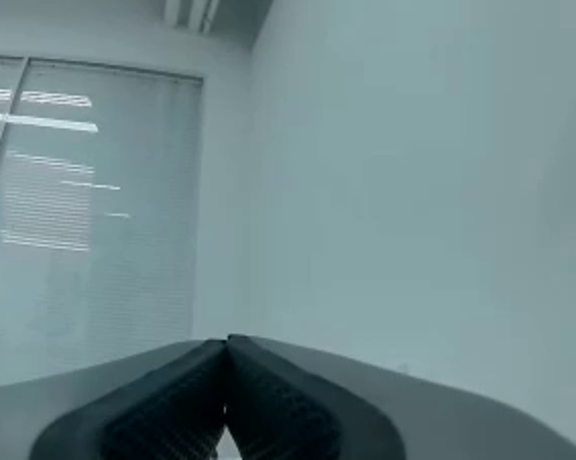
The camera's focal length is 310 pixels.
- For this image, is the camera closer to pixel (90, 72) or not, when compared with pixel (336, 237)? Return a boolean.
- false
- Tell me the distance between the camera and pixel (245, 251).
- Maybe 158.4 centimeters.
- Could you tell me how far apart pixel (292, 72) and pixel (320, 86) really are?
- That's roughly 30.0 centimeters.
- Pixel (292, 72) closer than 200 centimeters to the lens? Return a boolean.
- true
- From the camera, how far is pixel (458, 235)?
- Close to 48.7 centimeters.
- What's the distance from my viewpoint to pixel (426, 328)?
- Pixel (426, 328) sits about 53.4 centimeters away.
- Compute the depth of pixel (320, 86) in camera coordinates.
- About 93.9 centimeters from the camera.
- Please determine how far apart pixel (90, 72) and pixel (245, 251) are.
- Somewhere around 138.3 centimeters.
